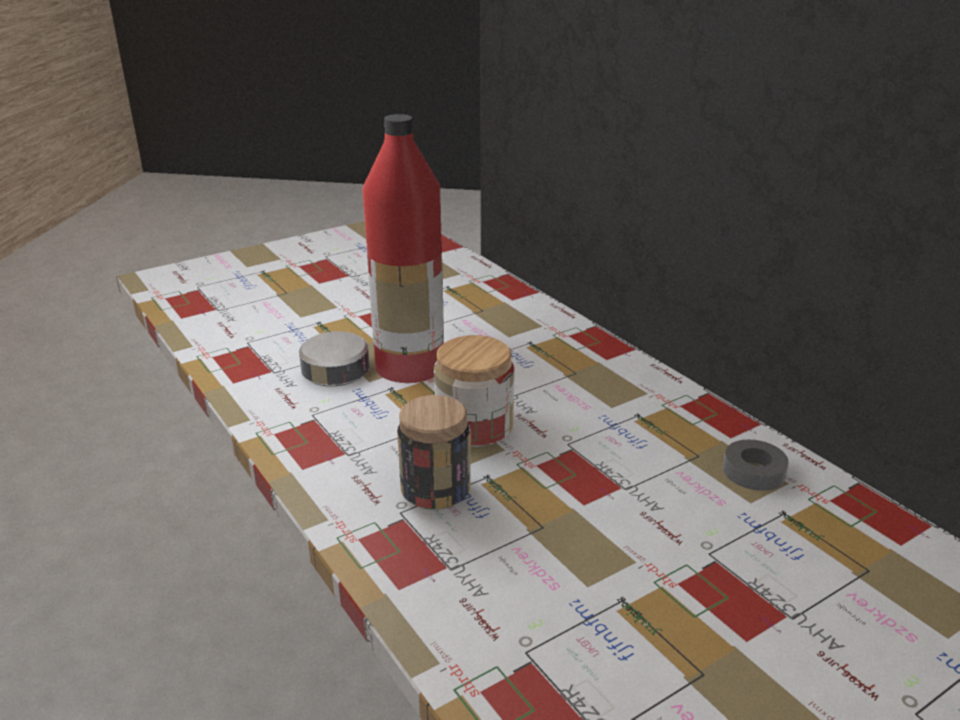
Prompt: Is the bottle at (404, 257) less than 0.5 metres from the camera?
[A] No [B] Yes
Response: [A]

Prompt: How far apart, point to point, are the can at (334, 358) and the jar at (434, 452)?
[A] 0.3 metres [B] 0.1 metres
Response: [A]

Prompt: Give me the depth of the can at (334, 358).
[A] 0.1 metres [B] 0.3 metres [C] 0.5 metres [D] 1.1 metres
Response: [D]

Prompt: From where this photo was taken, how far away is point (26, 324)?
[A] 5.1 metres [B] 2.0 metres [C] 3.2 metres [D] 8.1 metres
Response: [C]

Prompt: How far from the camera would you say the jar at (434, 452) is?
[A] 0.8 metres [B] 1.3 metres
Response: [A]

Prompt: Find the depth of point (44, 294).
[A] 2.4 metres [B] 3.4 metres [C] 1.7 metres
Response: [B]

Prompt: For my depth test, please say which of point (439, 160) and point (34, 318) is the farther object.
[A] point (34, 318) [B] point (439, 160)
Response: [B]

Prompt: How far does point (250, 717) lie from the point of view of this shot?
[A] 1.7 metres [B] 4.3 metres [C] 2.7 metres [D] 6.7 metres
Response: [A]

